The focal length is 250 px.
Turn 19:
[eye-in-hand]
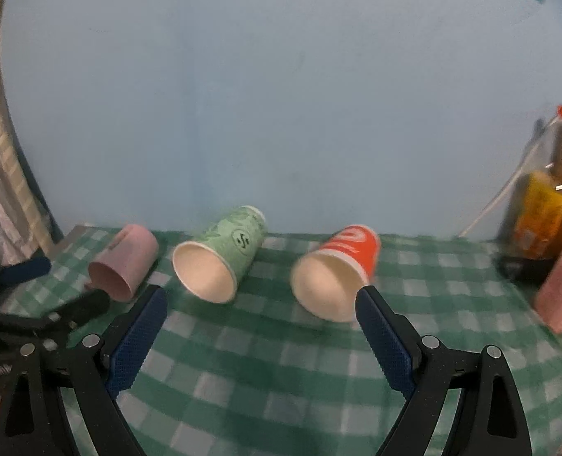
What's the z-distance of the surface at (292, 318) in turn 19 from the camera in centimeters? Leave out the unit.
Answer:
26.9
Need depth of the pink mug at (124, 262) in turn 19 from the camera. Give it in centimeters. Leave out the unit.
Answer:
26.6
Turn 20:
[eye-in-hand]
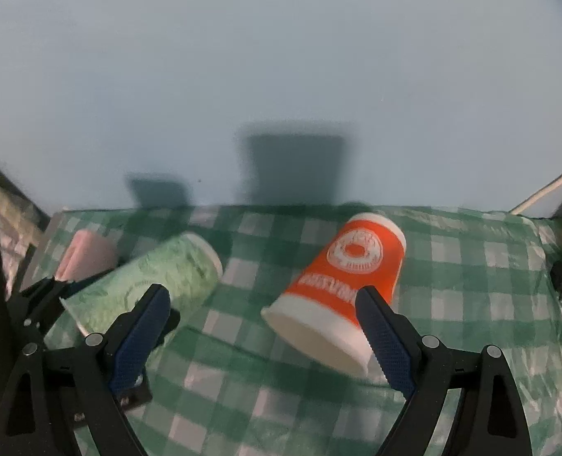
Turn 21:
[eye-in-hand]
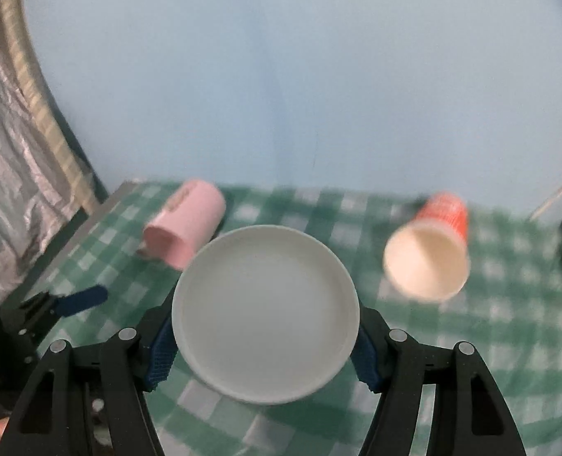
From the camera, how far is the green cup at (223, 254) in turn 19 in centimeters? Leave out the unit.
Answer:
25.4
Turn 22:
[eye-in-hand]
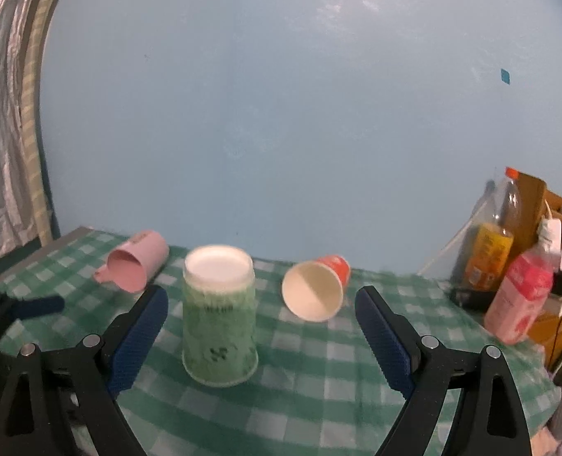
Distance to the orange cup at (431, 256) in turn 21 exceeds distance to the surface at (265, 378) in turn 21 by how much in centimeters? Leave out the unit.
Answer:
17.3
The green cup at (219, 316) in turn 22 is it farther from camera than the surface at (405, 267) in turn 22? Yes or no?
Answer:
no
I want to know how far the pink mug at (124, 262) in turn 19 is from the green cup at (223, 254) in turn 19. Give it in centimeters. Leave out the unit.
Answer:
13.3
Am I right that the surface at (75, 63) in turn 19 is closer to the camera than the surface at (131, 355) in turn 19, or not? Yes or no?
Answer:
no
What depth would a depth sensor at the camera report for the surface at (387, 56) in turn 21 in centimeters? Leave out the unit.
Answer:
20.6
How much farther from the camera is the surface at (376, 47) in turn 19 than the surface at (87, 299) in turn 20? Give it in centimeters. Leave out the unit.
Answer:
10.7
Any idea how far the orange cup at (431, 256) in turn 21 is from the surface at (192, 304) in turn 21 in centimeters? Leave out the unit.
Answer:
25.6
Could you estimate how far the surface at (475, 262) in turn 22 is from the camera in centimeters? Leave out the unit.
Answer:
39.6
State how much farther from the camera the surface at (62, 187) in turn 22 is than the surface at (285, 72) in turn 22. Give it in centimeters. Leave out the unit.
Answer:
10.8
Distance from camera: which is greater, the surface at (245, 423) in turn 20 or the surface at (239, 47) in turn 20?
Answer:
surface at (245, 423) in turn 20
